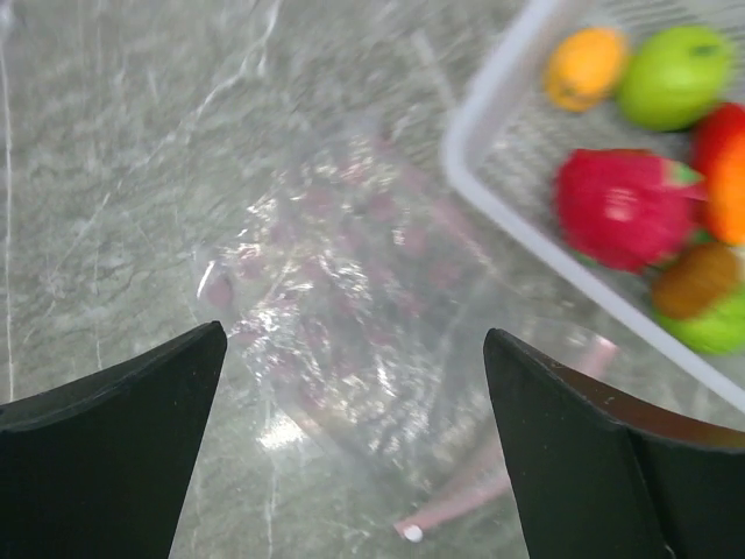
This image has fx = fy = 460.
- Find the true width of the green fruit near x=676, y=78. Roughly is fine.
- ~7 centimeters
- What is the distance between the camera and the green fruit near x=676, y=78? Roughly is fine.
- ~34 centimeters
